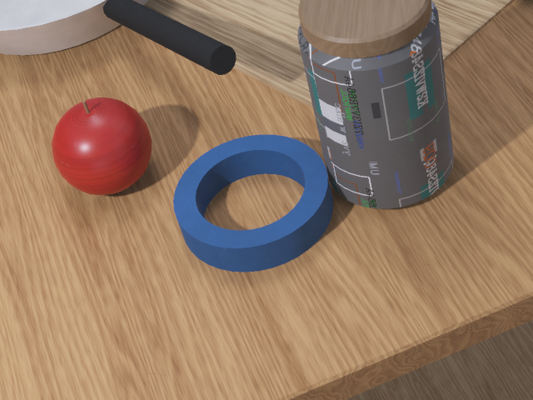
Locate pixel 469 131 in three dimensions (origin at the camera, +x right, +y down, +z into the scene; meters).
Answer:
(0.143, -0.049, 0.802)

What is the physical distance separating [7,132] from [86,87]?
0.242ft

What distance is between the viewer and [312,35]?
0.678 m

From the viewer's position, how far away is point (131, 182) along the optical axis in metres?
0.807

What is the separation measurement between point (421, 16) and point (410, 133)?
0.261ft

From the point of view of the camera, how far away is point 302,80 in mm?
872

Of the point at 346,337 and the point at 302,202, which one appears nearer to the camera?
the point at 346,337

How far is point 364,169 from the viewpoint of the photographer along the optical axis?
734mm

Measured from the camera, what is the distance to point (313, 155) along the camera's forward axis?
2.559 ft

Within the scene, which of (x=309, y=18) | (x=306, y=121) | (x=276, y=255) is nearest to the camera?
(x=309, y=18)

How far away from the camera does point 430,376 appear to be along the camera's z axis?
164.0cm

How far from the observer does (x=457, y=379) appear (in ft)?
5.338

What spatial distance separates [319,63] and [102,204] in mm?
222

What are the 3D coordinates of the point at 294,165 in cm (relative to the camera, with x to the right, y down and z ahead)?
(1.9, -2.4, 78.6)

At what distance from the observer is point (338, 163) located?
74.6cm

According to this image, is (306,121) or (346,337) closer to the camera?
(346,337)

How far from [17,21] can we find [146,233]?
0.305m

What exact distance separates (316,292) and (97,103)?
0.691ft

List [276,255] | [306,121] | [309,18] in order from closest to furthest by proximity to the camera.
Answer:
[309,18]
[276,255]
[306,121]

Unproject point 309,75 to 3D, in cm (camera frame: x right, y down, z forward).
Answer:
(2.7, -7.8, 70.8)

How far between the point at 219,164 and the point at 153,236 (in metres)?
0.068

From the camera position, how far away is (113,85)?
3.013ft
